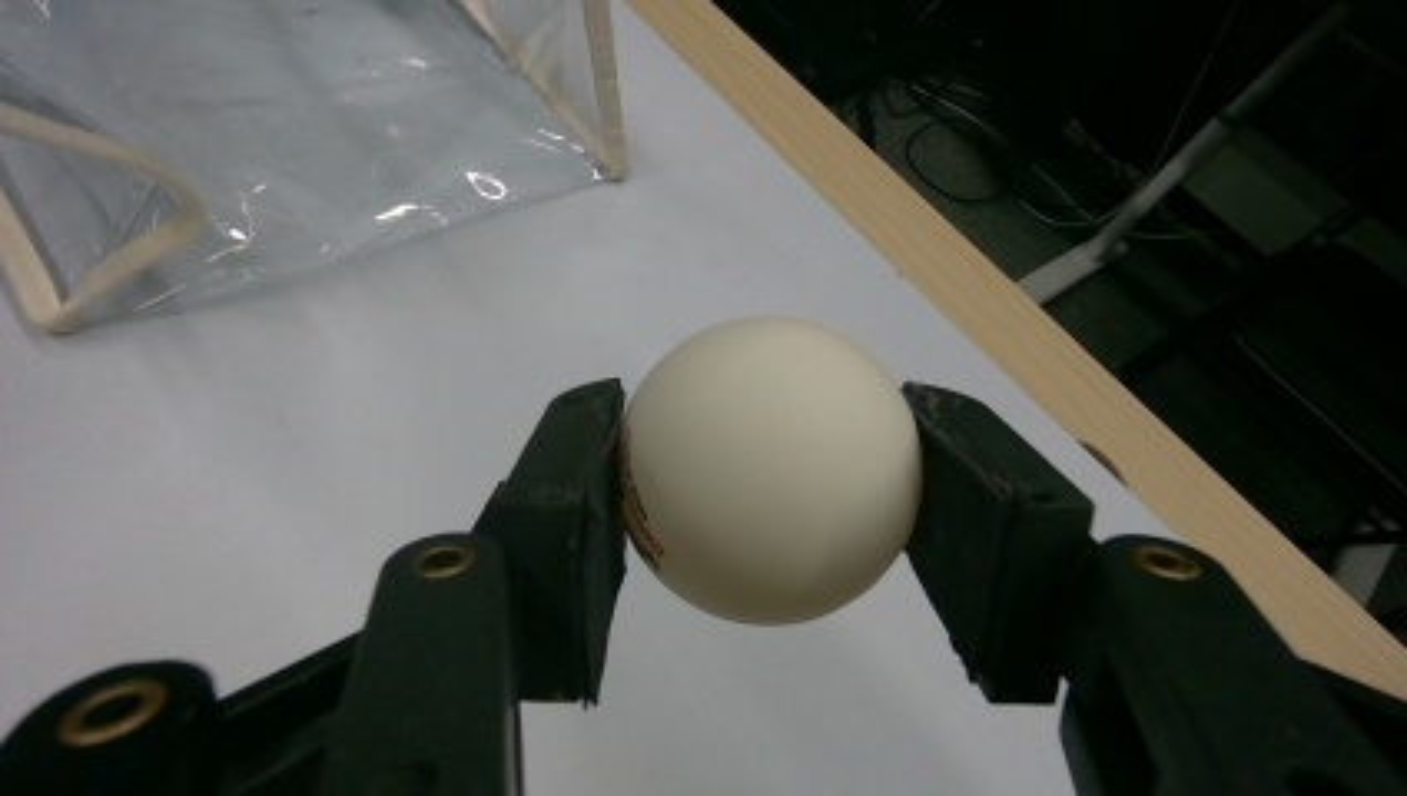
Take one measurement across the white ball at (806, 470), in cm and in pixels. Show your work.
True span ~ 3.6 cm
Endpoints: (625, 470), (920, 470)
Span in the image = 920 - 625 = 295 px
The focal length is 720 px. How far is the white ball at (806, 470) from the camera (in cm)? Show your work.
Distance from the camera = focal length * true span / span in the image = 720 * 3.6 / 295 = 8.8 cm
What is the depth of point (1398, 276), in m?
0.99
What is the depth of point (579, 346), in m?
0.31
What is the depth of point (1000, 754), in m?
0.26
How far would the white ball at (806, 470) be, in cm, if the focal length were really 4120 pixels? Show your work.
Distance from the camera = focal length * true span / span in the image = 4120 * 3.6 / 295 = 50.3 cm
